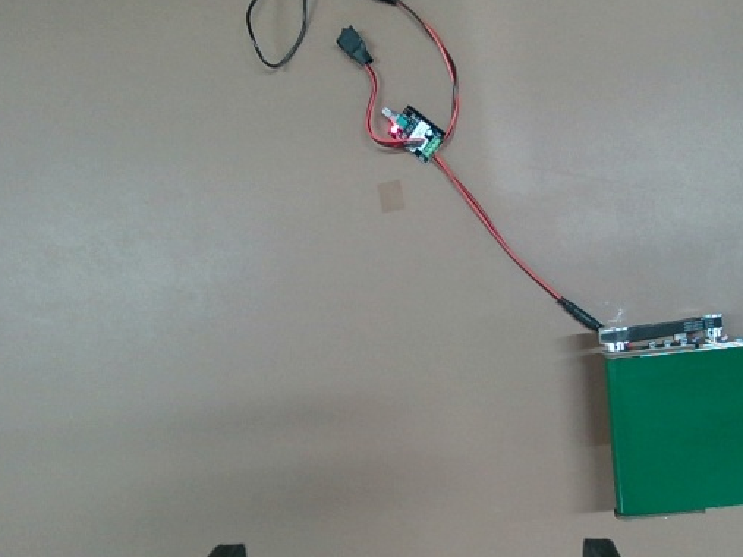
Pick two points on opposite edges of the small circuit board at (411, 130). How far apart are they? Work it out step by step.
Actual size ≈ 6.6 cm
Edges: (384, 109), (436, 149)
Size in pixels = √((436 - 384)² + (149 - 109)²) = 66 px
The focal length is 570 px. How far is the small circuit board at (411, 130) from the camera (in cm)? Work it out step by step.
Depth = focal length × actual size / size in pixels = 570 × 6.6 / 66 = 57.0 cm
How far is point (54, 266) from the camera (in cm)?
59.3
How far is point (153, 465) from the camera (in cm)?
61.1
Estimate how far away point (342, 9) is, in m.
0.556
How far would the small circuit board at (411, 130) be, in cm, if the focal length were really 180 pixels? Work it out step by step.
Depth = focal length × actual size / size in pixels = 180 × 6.6 / 66 = 18.0 cm
